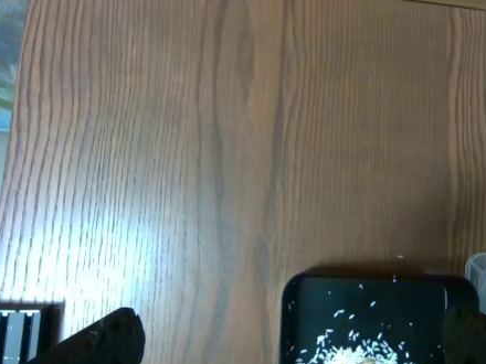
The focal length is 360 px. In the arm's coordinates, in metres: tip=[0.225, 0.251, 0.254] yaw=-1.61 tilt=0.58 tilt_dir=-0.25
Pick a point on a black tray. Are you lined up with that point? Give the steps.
Black tray: at (413, 299)
Going straight down, the gripper lands at: (250, 262)
Error right in the image ≈ 0.168 m
Error up in the image ≈ -0.037 m
Image right, in the arm's axes = (cos(yaw), sin(yaw)) = (cos(-1.61), sin(-1.61)) = (-0.039, -0.999)
Image up, in the arm's axes = (-sin(yaw), cos(yaw)) = (0.999, -0.039)
Move = error right * image right + error up * image up = 0.168 * (-0.039, -0.999) + (-0.037) * (0.999, -0.039) = (-0.044, -0.166) m
Target = tip + move = (0.225, 0.251) + (-0.044, -0.166) = (0.181, 0.085) m
Length of the move = sqrt((-0.044)^2 + (-0.166)^2) = 0.172 m
Lined up (within 0.02 m)? 0.172 >= 0.02, so no
